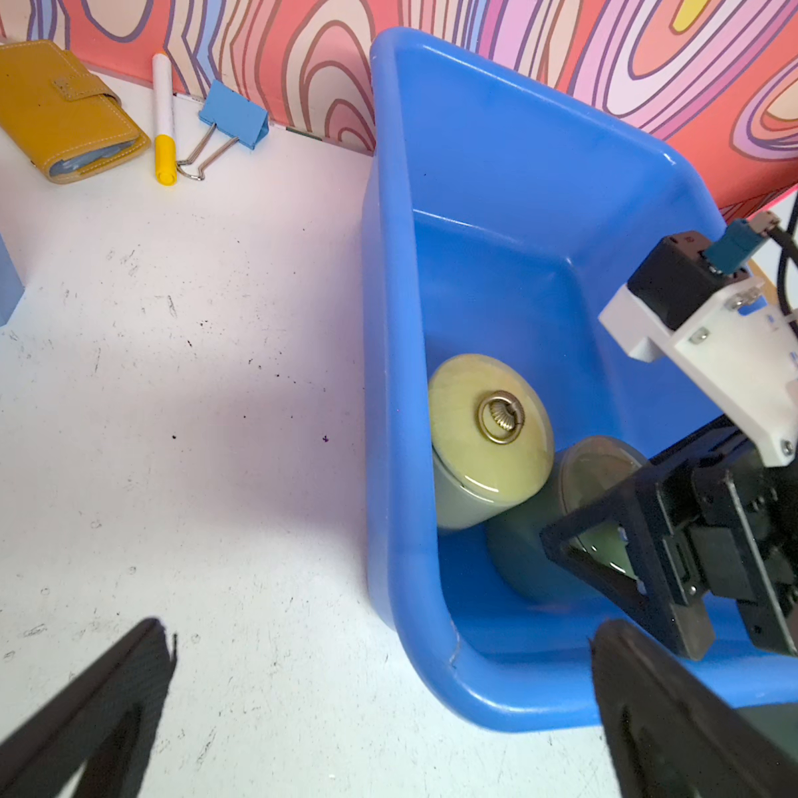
Prompt: Which way must the blue basket seen at (521,201) move to be centred horizontally in the photo, right or left?
Response: Left.

Prompt: i'm wondering: would 20 cm forward take the fingertips past the blue basket seen at (521,201)? Yes or no?
Response: No.

